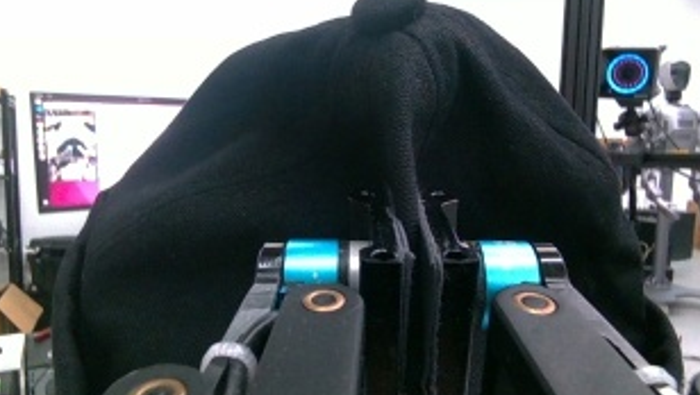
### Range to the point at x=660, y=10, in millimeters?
4469 mm

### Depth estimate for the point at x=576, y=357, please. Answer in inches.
2.4 in

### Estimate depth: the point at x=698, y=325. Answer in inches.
124.5 in

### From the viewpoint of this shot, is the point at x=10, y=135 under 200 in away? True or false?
true

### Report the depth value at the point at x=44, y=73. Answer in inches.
104.7 in

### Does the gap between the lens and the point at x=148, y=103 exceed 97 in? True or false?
false

